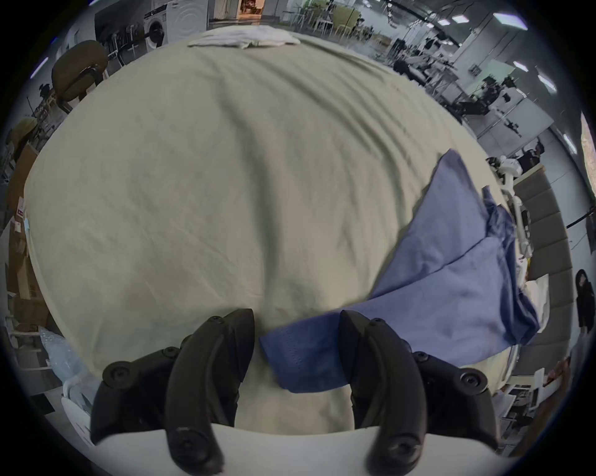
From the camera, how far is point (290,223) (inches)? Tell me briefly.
Point (290,223) sits 4.5 inches from the camera.
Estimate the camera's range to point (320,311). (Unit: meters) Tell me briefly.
Point (320,311) has a depth from the camera of 0.101 meters.
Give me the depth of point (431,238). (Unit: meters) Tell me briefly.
The distance between the lens and point (431,238) is 0.141 meters.
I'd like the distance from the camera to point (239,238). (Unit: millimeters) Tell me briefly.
The estimated depth of point (239,238) from the camera is 104 millimeters.
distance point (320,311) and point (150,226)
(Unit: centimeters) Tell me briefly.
The direct distance between point (320,311) and point (150,226) works out to 12.6 centimeters.
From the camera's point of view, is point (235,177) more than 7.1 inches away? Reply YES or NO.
NO.
